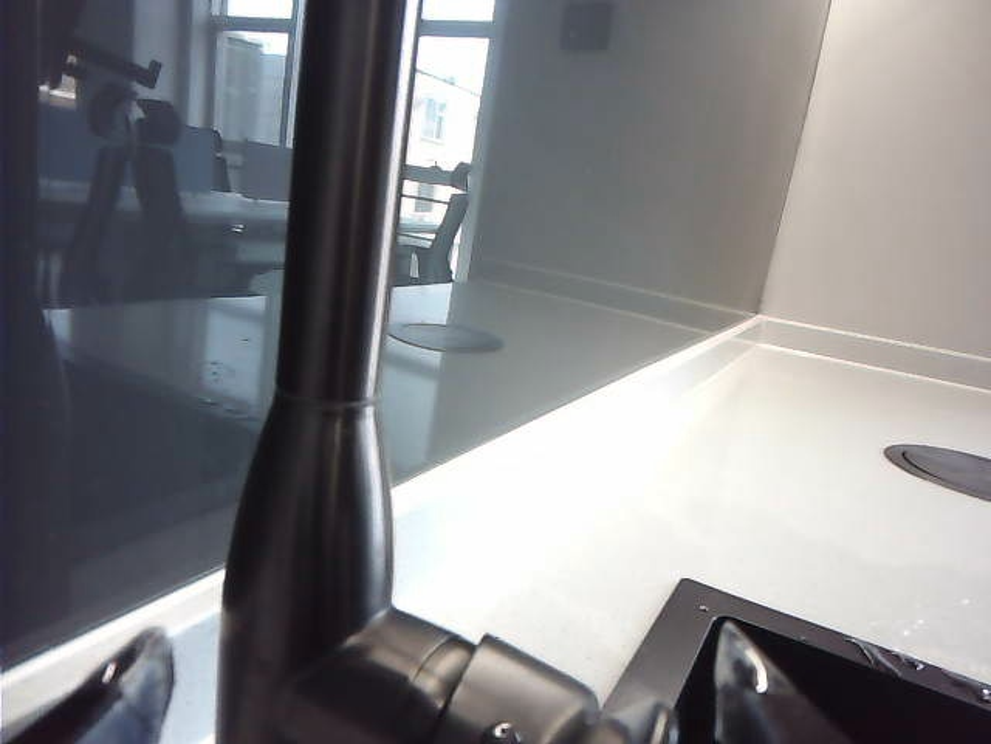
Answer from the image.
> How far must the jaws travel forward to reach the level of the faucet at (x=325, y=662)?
43 millimeters
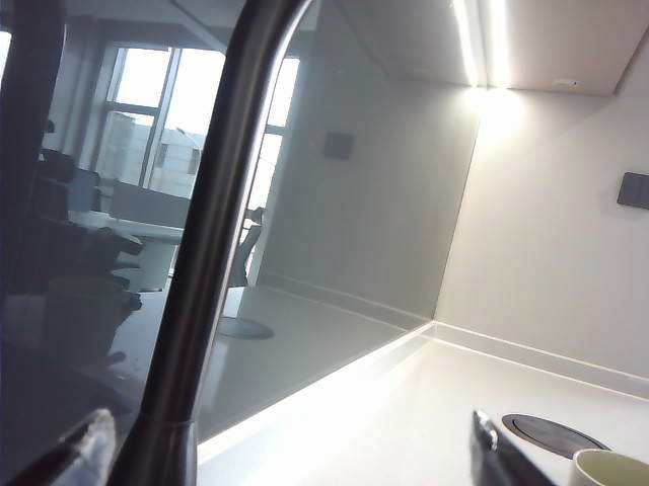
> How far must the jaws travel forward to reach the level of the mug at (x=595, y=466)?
205 millimeters
